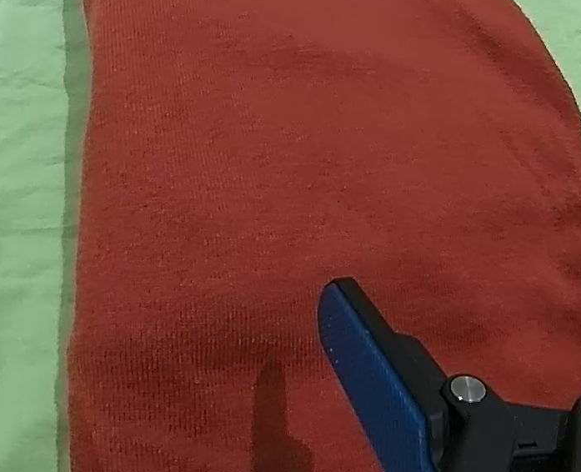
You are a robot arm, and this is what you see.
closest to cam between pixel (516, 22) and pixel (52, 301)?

pixel (52, 301)

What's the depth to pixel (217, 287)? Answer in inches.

5.7

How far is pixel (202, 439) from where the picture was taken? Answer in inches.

5.2

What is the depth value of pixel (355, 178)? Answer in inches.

6.7

